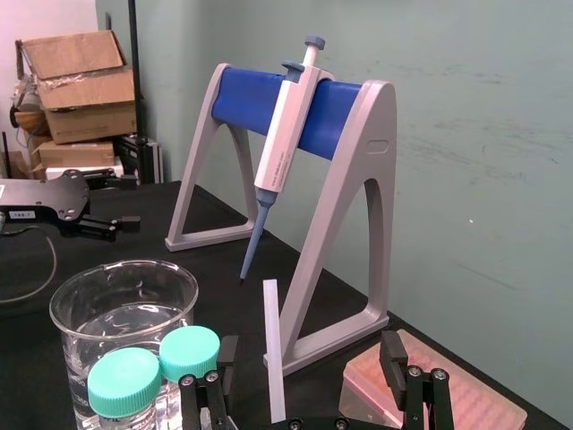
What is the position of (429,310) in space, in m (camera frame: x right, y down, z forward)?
(0.286, 0.184, 0.721)

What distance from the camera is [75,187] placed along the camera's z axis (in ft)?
1.271

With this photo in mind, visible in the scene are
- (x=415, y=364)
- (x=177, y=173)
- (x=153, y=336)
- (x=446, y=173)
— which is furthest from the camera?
(x=177, y=173)

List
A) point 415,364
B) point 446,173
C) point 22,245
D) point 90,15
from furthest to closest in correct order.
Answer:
1. point 90,15
2. point 446,173
3. point 22,245
4. point 415,364

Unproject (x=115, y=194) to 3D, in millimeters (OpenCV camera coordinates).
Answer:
(-359, -53, 723)

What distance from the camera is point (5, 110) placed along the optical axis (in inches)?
81.67

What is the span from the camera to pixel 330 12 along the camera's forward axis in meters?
0.775

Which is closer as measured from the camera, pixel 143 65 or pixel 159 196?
pixel 159 196

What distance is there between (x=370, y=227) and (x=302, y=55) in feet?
2.146

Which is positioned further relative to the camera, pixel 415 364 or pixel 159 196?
pixel 159 196

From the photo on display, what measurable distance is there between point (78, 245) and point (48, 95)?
1322 millimetres

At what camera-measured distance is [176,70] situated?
56.19 inches

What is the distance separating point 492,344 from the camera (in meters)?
0.629

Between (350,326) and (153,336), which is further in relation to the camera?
(350,326)

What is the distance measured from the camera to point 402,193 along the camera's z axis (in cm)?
71.9

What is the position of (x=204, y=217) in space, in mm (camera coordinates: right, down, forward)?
(-163, -7, 674)

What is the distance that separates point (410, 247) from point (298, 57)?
537 millimetres

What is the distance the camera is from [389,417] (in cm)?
26.2

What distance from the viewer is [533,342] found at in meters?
0.576

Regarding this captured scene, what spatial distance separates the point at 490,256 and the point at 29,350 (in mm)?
658

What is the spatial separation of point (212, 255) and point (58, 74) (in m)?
1.472

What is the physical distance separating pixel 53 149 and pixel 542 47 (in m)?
1.766

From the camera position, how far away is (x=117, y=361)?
183mm
